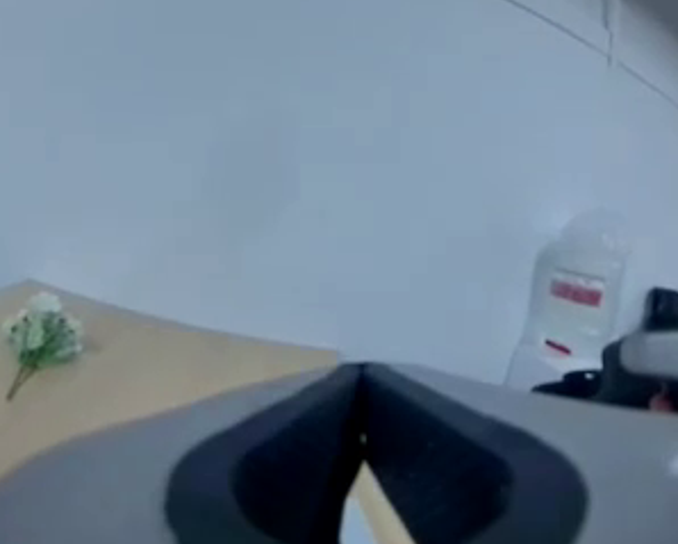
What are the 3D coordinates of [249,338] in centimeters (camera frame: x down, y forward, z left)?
(21.9, 112.0, 29.0)

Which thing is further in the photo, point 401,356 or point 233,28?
point 401,356

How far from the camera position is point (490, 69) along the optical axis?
1097mm

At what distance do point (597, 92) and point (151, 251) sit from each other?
196.7 cm

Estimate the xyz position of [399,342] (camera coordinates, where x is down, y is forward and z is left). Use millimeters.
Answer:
(254, 1227, -212)

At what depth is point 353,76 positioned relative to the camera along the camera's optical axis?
1.01 m

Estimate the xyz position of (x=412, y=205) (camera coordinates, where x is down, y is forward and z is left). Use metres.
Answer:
(-0.222, 1.140, -0.254)

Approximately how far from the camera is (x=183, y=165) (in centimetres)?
97.4

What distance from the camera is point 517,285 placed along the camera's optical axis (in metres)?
1.29

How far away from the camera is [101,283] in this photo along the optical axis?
99.6cm

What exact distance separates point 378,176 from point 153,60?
2.754 ft

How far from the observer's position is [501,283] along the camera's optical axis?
1.27m

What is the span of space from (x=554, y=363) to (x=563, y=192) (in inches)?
27.46

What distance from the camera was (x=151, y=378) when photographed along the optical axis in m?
0.75

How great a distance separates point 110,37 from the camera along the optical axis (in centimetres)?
83.4

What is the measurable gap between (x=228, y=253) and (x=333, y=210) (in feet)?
1.18

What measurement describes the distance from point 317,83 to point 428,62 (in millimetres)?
424

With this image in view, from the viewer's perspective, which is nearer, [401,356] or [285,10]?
[285,10]

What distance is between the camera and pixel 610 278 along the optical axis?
3.587 feet

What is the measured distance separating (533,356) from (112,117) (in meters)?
1.68
